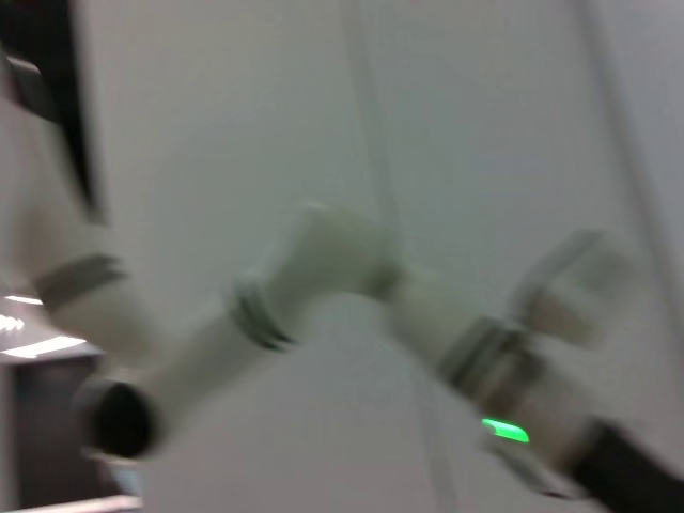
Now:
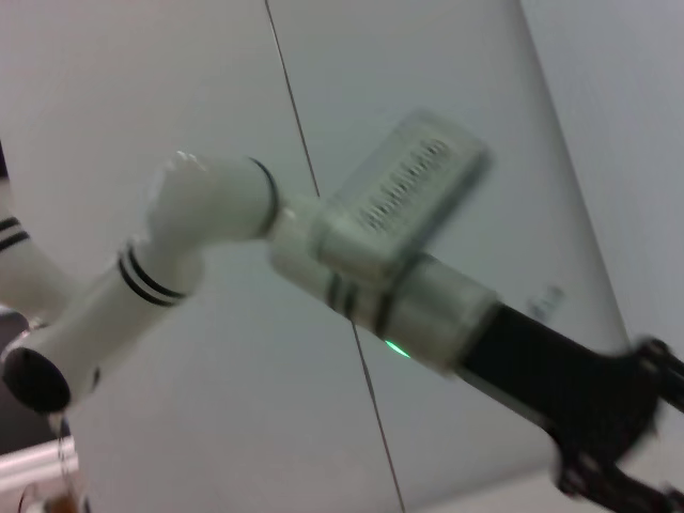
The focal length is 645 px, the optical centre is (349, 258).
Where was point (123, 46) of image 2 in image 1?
[229, 110]
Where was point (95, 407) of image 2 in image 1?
[146, 461]
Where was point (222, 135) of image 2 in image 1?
[311, 203]
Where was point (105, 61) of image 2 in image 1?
[211, 122]
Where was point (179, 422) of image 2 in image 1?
[226, 489]
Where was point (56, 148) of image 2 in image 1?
[152, 198]
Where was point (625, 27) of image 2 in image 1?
out of view
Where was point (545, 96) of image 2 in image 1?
[644, 200]
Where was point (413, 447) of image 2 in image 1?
out of view
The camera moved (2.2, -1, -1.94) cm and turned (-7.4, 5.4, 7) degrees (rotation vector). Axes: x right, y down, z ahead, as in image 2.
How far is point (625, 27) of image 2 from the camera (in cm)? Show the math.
In image 1: out of view, so can't triangulate
Depth ≈ 78.2 cm
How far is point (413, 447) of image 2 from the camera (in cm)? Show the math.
In image 1: out of view, so can't triangulate
Depth ≈ 91.7 cm
